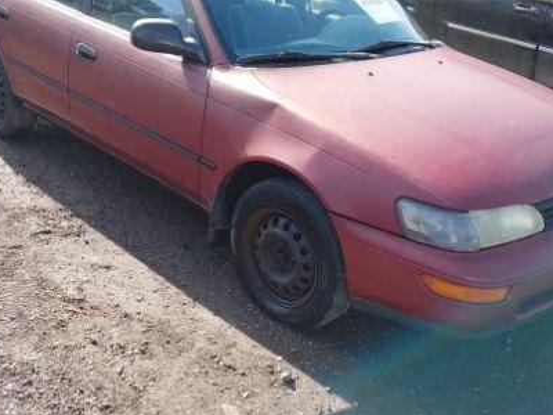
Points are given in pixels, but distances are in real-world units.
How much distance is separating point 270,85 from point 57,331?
1419mm

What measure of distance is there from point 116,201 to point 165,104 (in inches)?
43.1

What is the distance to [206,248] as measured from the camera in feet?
12.4

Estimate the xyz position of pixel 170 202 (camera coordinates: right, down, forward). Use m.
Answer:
(-0.65, -0.03, 4.25)

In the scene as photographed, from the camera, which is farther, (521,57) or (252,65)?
(521,57)

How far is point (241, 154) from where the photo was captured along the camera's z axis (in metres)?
3.01

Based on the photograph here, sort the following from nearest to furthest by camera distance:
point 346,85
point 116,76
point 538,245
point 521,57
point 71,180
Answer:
point 538,245 < point 346,85 < point 116,76 < point 71,180 < point 521,57

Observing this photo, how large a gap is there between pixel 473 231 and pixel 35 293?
6.74 feet

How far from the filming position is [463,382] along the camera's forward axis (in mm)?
2880

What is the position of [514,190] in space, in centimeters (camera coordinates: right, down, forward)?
(90, -7, 257)

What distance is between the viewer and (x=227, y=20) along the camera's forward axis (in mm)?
3261

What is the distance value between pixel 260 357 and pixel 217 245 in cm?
70

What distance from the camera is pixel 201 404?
269cm

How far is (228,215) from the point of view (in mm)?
3286

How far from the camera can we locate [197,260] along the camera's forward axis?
367 cm

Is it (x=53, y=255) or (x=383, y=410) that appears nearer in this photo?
(x=383, y=410)

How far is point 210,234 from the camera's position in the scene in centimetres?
337

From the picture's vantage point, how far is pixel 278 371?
9.48 ft

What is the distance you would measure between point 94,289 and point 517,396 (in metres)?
1.97

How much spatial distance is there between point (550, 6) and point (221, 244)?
375 centimetres

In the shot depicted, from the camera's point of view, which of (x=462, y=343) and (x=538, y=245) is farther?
(x=462, y=343)

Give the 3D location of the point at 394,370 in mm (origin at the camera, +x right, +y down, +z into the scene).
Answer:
(503, 689, 2945)

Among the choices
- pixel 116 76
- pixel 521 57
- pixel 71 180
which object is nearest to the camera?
pixel 116 76
